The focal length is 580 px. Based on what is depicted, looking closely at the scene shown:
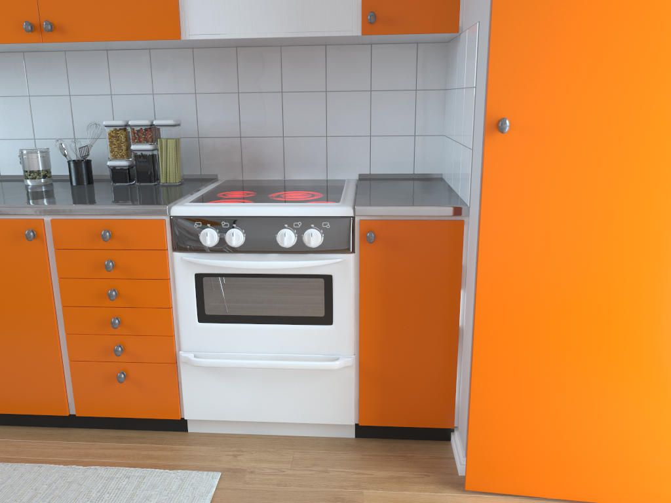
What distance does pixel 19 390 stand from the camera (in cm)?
215

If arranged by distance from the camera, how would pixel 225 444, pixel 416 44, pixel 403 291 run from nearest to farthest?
pixel 403 291 < pixel 225 444 < pixel 416 44

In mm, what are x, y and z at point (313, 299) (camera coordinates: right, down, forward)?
(-15, 185, 1965)

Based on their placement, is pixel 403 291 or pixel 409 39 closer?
pixel 403 291

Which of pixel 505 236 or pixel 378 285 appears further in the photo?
pixel 378 285

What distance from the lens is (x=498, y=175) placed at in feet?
5.11

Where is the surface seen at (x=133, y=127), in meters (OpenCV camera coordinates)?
(-0.74, -0.47, 2.33)

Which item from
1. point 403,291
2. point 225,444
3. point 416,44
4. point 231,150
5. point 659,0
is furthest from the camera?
point 231,150

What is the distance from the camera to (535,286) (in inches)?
63.5

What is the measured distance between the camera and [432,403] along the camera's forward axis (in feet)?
6.62

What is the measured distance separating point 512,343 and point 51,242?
5.06 feet

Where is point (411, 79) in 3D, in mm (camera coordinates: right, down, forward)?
(384, -684, 2398)

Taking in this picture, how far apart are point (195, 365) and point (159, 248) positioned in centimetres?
42

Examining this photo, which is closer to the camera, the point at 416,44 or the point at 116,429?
the point at 116,429

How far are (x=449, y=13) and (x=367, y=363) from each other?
4.05ft

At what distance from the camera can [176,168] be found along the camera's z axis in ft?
7.75

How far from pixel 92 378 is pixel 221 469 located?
1.92 ft

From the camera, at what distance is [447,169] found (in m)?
2.32

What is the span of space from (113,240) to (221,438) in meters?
0.81

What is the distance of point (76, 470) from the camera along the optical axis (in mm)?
1940

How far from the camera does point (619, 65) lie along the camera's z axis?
1443 millimetres

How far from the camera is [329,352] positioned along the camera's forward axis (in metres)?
2.00

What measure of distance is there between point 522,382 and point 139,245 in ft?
4.25
